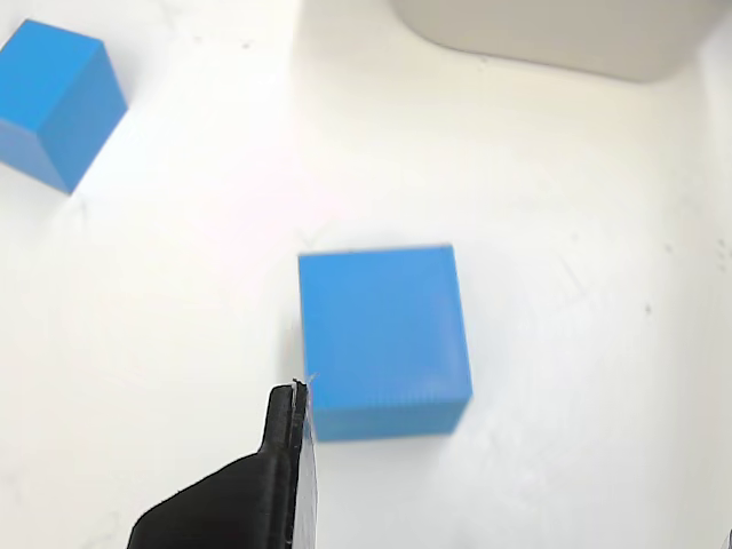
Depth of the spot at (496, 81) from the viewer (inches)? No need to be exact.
Somewhere near 14 in.

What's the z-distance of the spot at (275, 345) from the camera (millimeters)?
I'd say 291 mm.

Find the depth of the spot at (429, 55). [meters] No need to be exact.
Close to 0.35 m.

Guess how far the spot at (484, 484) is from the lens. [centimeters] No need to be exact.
Its depth is about 27 cm.

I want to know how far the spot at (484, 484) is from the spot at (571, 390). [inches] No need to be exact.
That's roughly 2 in.

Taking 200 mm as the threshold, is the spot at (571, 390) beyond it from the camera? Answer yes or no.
Yes

